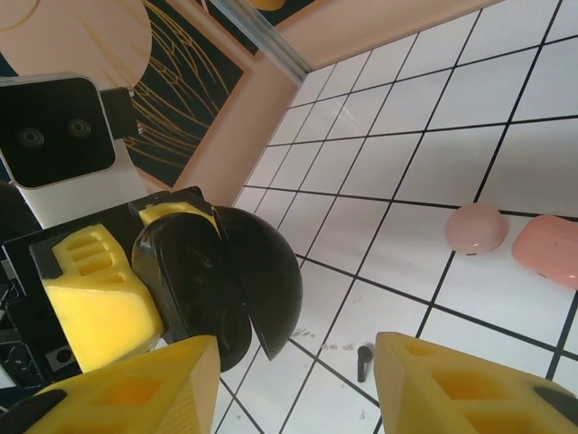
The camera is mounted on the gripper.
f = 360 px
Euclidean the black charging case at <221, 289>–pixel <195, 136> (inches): 28.2
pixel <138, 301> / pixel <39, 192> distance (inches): 3.6
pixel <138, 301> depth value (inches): 4.0
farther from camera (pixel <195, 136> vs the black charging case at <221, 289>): pixel <195, 136>
